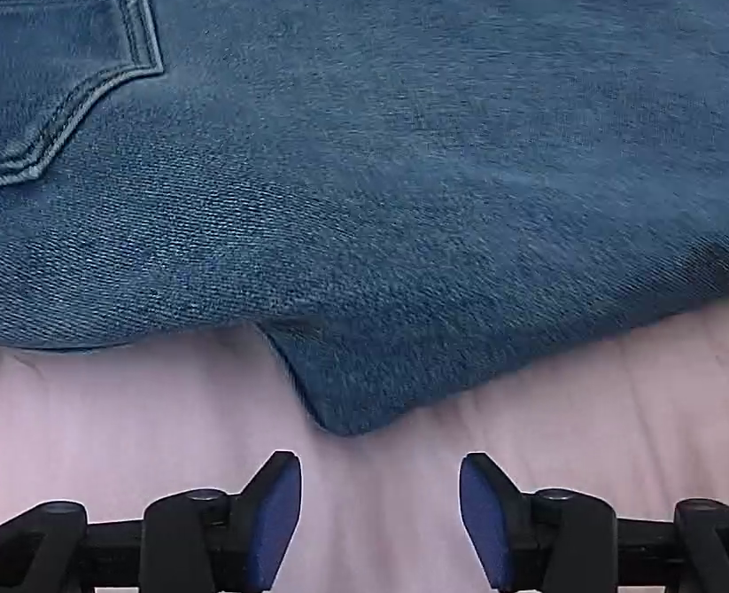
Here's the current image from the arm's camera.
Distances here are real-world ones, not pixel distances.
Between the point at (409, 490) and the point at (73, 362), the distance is 10.9 centimetres.
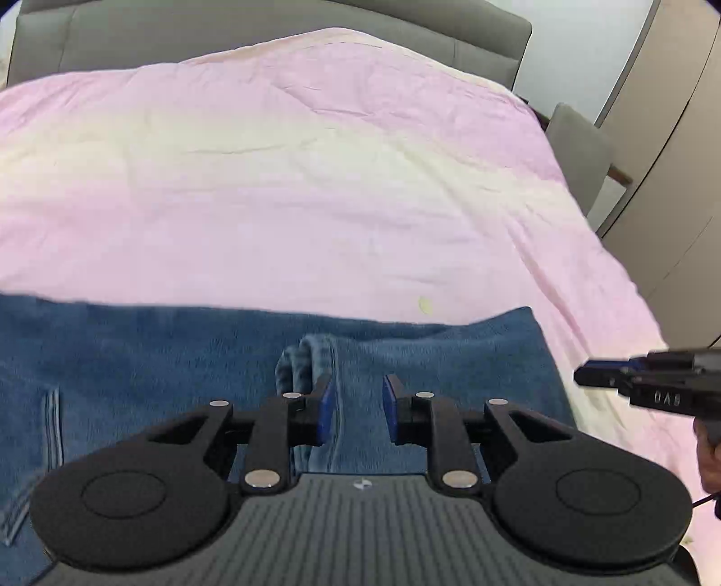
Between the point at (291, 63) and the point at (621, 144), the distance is 134.2 centimetres.
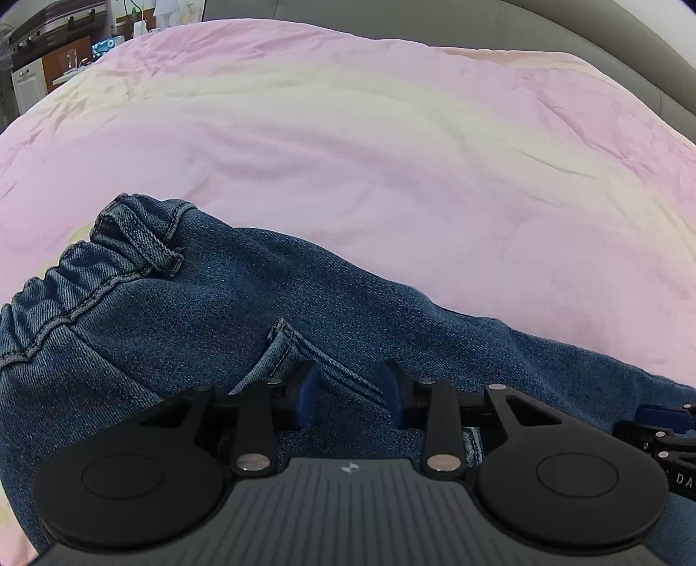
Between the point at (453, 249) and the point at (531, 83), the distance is 56.4 centimetres.
